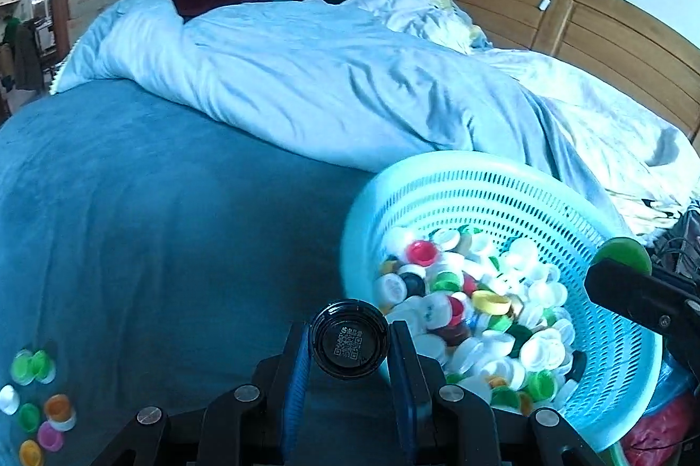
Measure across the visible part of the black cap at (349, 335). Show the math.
Real size ≈ 3.0 cm
Edges: (349, 299), (349, 379)
Size in the image = 379 - 299 = 80 px
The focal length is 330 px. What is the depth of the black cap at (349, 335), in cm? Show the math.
Distance from the camera = focal length × real size / size in the image = 330 × 3.0 / 80 = 12.4 cm
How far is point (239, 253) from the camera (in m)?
0.368
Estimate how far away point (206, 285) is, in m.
0.331
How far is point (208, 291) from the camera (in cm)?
32.6
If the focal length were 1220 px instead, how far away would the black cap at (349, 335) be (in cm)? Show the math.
Distance from the camera = focal length × real size / size in the image = 1220 × 3.0 / 80 = 45.8 cm
